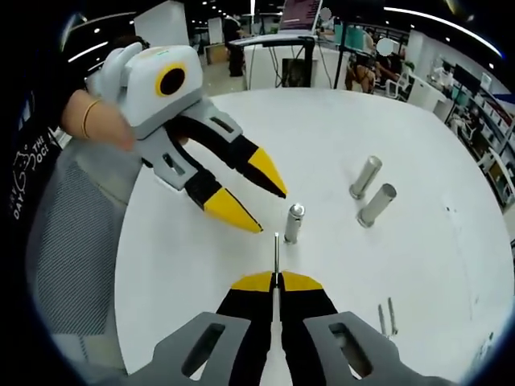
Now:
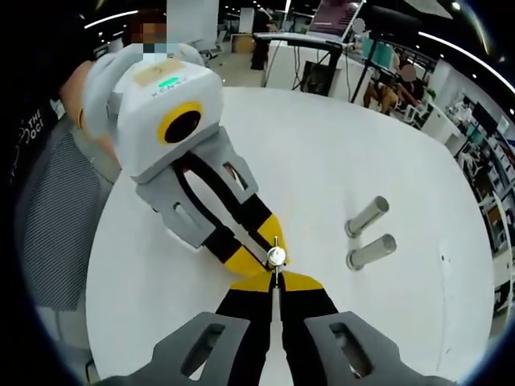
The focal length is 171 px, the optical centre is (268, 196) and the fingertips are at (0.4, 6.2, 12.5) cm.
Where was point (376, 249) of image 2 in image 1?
[379, 200]
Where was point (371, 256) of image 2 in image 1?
[377, 209]
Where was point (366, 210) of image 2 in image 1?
[363, 170]
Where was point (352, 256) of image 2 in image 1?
[362, 214]
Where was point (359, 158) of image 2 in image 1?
[349, 133]
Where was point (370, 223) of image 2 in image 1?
[370, 181]
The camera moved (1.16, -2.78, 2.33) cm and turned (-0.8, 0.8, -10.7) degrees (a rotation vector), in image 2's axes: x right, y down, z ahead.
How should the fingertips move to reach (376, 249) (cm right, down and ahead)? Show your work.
Match in image 1: (379, 200)
Lens distortion: too large to triangulate
Estimated depth ~ 13.1 cm
Right of the camera ~ 10.0 cm
Down from the camera ~ 4.9 cm
From the fingertips = (right, down, depth) - fingertips = (10.0, 4.9, 13.1) - (0.4, 6.2, 12.5) = (9.6, -1.3, 0.6) cm
Would closing now pinch that exact spot? no
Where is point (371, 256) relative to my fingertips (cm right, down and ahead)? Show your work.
Match in image 1: (377, 209)
Lens distortion: too large to triangulate
Estimated depth ~ 13.8 cm
Right of the camera ~ 10.0 cm
Down from the camera ~ 5.9 cm
From the fingertips = (right, down, depth) - fingertips = (10.0, 5.9, 13.8) - (0.4, 6.2, 12.5) = (9.6, -0.3, 1.3) cm
Would closing now pinch that exact spot? no
